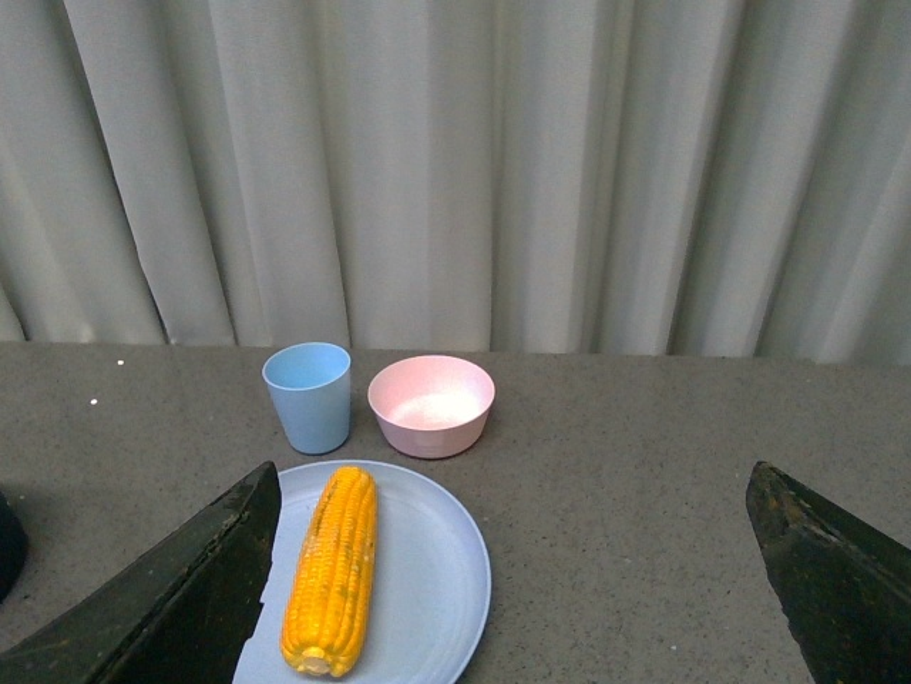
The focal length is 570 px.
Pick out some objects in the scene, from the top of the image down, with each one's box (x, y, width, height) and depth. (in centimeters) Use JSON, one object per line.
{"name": "gray curtain", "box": [0, 0, 911, 363], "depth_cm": 59.4}
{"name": "blue cup", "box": [262, 342, 88, 113], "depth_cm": 54.0}
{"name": "pink bowl", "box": [367, 355, 128, 104], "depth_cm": 58.2}
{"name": "light blue plate", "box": [233, 460, 258, 224], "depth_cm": 39.3}
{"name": "yellow corn cob", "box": [280, 466, 97, 211], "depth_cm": 32.7}
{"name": "black round object", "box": [0, 492, 27, 109], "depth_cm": 41.9}

